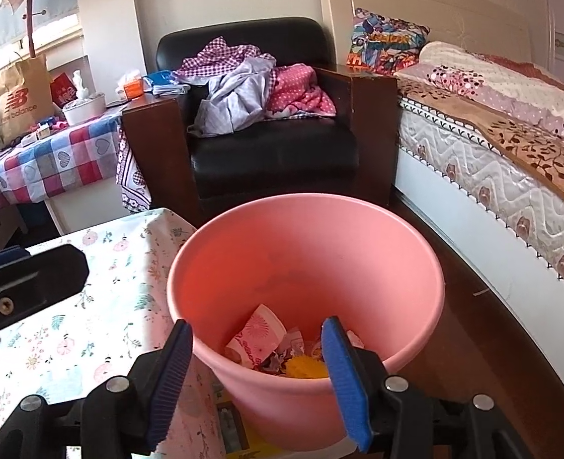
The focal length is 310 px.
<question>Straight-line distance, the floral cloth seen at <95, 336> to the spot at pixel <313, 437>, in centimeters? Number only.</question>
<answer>23.2</answer>
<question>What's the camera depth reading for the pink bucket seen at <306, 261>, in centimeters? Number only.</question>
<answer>37.2</answer>
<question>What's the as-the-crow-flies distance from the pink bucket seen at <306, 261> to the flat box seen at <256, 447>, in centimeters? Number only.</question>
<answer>24.9</answer>
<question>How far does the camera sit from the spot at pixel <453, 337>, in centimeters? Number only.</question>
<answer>73.4</answer>
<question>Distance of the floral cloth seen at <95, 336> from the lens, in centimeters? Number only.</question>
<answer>23.6</answer>
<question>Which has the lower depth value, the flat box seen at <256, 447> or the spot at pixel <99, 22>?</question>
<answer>flat box seen at <256, 447></answer>
